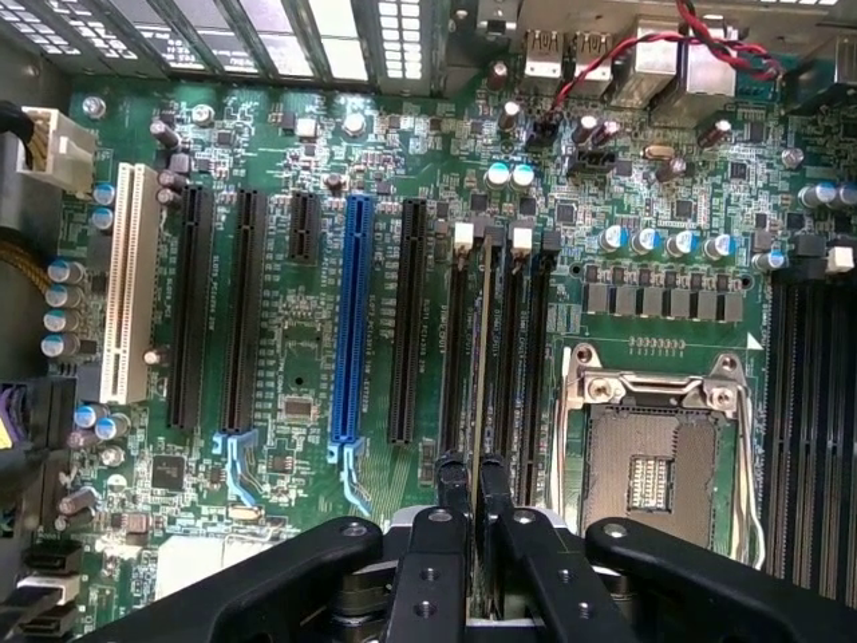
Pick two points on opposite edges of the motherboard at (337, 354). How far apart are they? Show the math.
Real size ≈ 26.7 cm
Endpoints: (54, 355), (765, 353)
Apparent size = √((765 − 54)² + (355 − 353)²) = 711 px
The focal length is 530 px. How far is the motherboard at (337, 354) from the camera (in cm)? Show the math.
Distance = focal length × real size / apparent size = 530 × 26.7 / 711 = 19.9 cm
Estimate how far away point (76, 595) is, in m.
0.196
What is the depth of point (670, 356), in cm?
20.0
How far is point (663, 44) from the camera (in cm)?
17.5
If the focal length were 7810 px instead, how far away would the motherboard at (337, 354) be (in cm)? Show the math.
Distance = focal length × real size / apparent size = 7810 × 26.7 / 711 = 293.3 cm
